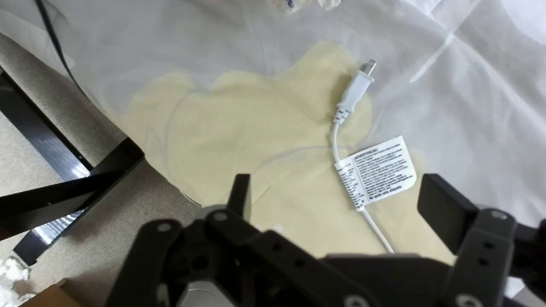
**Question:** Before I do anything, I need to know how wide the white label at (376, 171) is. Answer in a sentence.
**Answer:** Width-wise, the white label at (376, 171) comes in at 7.0 cm.

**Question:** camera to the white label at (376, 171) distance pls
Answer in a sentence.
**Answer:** From the viewpoint of this photo, the white label at (376, 171) is 30.8 cm away.

